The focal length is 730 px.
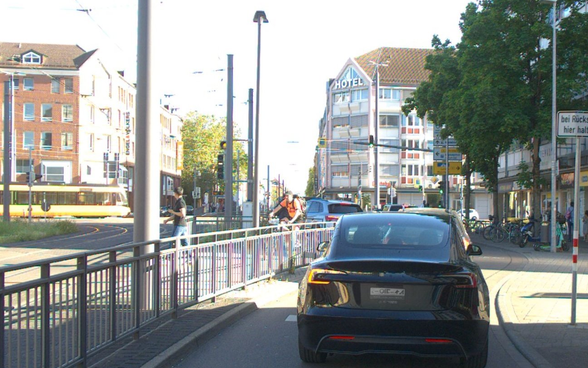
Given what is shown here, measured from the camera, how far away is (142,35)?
32.7ft

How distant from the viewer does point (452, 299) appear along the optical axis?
6255 millimetres

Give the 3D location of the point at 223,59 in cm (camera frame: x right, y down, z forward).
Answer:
(-231, -391, 2447)

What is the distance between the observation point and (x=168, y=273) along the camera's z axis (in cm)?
858

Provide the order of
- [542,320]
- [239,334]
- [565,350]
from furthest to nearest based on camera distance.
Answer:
[542,320]
[239,334]
[565,350]

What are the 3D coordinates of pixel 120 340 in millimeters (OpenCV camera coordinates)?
(-1635, 1408, 6995)

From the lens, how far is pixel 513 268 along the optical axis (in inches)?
694

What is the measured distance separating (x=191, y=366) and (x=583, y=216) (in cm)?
2826

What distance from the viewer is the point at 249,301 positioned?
34.8 ft

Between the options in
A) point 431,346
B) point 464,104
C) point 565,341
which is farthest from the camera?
point 464,104

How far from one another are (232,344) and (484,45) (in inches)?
906

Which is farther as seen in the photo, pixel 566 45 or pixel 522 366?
pixel 566 45

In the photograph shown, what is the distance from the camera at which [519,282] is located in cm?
1442

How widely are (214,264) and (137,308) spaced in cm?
279

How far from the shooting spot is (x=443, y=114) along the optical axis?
35.0 m

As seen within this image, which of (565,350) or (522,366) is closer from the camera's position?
(522,366)

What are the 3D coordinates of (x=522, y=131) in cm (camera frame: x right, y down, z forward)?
(887, -197, 2788)

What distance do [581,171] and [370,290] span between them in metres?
28.5

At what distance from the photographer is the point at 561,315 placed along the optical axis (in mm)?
10048

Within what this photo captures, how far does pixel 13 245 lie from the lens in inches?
974

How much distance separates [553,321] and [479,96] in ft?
60.8

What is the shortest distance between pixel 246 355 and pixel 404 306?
82.0 inches

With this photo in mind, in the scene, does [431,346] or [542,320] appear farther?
[542,320]
